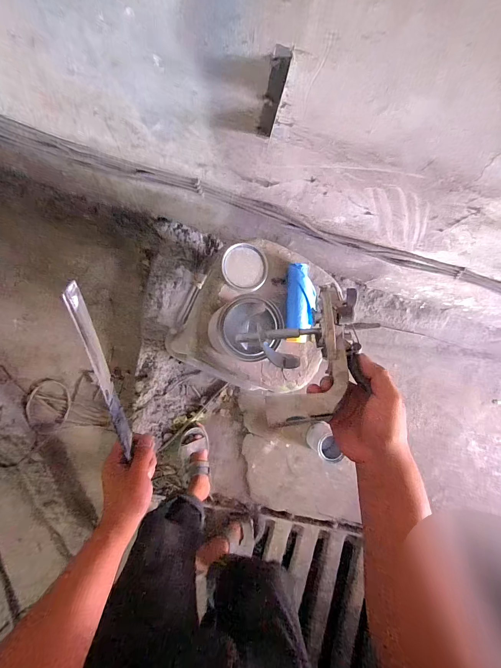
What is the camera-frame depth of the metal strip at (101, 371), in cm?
31.6
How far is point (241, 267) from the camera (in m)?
0.565
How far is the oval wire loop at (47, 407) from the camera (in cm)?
99.6
